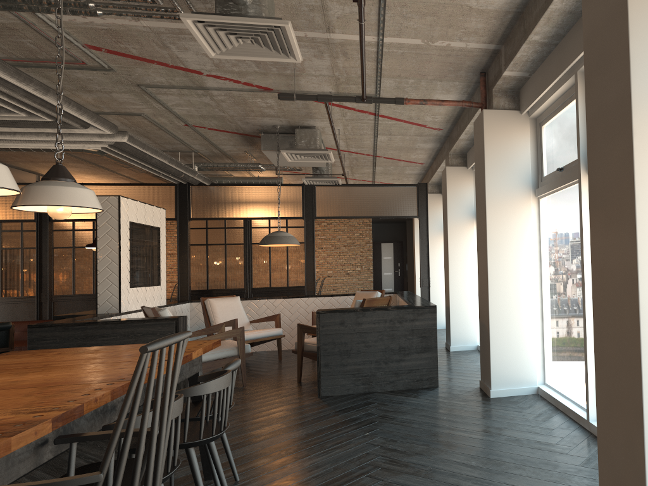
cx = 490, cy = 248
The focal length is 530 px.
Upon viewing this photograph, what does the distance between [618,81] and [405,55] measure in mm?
2914

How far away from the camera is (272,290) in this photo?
9888mm

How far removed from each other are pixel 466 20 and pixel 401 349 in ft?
10.1

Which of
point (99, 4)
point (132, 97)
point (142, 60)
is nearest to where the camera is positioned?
point (99, 4)

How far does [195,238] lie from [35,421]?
908 cm

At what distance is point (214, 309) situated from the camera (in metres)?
7.11

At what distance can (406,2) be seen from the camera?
12.3 ft

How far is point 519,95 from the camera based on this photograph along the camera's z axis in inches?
198

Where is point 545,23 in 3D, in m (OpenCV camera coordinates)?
(0.37, -1.56, 3.65)

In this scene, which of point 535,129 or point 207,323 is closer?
point 535,129

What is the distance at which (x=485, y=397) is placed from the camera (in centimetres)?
483

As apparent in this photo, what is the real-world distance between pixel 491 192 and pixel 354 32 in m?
1.77

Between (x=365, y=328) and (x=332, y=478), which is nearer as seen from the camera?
(x=332, y=478)

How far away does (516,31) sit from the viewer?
4147 millimetres

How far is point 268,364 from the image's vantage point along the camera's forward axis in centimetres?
693

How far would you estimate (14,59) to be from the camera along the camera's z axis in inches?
176

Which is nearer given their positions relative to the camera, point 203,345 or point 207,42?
point 203,345

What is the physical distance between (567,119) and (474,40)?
1.03 metres

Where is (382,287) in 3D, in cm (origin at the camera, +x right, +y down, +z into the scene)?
(-339, 123, 1647)

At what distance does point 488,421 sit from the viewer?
4081 millimetres

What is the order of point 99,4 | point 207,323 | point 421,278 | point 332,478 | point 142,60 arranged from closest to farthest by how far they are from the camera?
point 332,478
point 99,4
point 142,60
point 207,323
point 421,278

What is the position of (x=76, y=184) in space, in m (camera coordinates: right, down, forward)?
(-2.06, -0.32, 2.62)

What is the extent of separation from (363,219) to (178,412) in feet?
40.1
